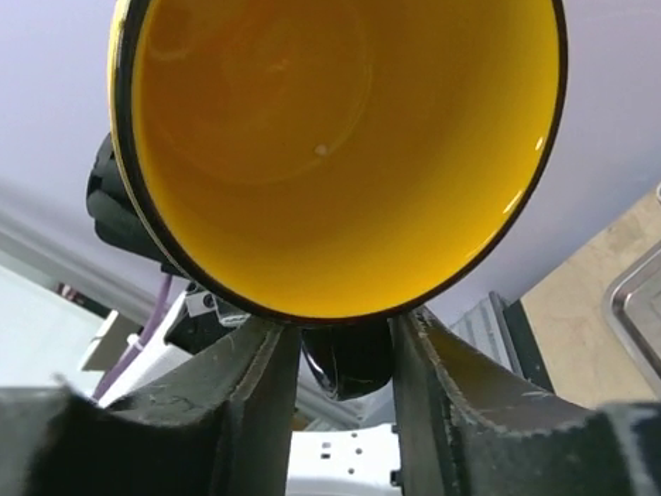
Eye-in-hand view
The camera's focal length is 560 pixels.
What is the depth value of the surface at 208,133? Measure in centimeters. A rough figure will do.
14 cm

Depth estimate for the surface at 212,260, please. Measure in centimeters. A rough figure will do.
11 cm

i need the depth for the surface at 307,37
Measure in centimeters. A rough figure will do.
14 cm

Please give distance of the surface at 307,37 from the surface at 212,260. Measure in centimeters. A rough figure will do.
7 cm

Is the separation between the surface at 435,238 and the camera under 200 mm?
Yes

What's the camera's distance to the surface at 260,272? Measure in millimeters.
120 mm

